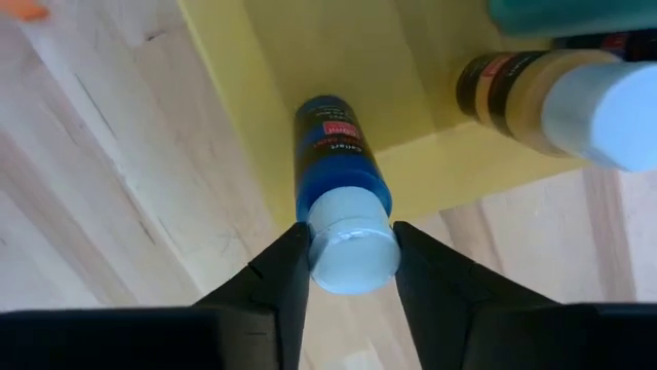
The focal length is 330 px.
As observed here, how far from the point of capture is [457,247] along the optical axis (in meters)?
0.208

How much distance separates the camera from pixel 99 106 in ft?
0.601

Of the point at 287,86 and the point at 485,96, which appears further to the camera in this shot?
the point at 287,86

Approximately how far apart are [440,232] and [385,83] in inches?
3.79

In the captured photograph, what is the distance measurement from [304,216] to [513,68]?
91mm

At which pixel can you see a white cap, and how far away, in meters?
[341, 195], 0.107 meters

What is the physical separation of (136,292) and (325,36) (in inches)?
8.10

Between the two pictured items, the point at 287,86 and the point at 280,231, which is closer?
the point at 287,86

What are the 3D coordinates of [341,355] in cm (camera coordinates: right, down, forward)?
(1.1, 12.6, 24.3)

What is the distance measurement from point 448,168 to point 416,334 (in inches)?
4.78

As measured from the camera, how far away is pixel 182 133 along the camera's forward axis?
0.188 metres

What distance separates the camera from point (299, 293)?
8.0 cm

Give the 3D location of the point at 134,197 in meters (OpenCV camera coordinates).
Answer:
(-0.116, 0.010, 0.202)

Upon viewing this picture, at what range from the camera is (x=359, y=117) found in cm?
18.2

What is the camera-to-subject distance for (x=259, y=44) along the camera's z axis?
6.68 inches

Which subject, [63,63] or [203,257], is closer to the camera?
[63,63]

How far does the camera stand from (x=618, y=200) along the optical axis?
0.195 m

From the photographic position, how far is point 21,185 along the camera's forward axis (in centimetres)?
20.1
